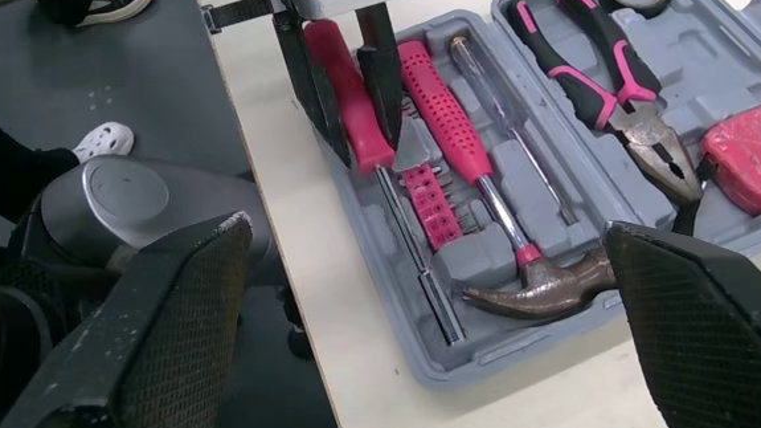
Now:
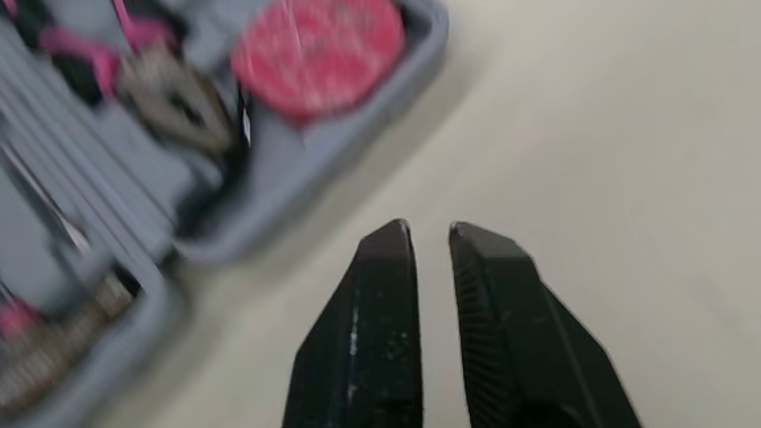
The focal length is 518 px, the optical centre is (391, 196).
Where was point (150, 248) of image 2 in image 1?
hidden
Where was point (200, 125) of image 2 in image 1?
[679, 176]
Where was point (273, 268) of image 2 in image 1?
hidden
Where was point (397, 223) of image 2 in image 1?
on the gripper
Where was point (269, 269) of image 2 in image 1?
hidden
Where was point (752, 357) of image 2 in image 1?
out of view
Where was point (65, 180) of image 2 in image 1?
[577, 176]
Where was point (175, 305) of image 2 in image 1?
hidden
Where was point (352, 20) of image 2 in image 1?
out of view
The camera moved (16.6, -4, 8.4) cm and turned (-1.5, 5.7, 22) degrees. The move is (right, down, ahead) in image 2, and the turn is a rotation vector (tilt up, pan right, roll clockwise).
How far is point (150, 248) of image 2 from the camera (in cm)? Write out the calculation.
In image 1: hidden, so can't triangulate
Depth by eye ≈ 16.0 cm
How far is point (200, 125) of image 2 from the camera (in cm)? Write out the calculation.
In image 1: (679, 176)
Lens distortion: small
Corrected for the turn = (679, 176) rotated by (1.5, -5.7, -22) degrees = (588, 71)
Parallax in x = 588 - 200 = 388 px
Pixels from centre = 588 - 391 = 197 px
Depth = (focal length × move right - pixels from centre × move ahead) / parallax = (518 × 16.6 - 197 × 8.4) / 388 = (8598.8 - 1654.8) / 388 = 6944 / 388 = 17.9 cm
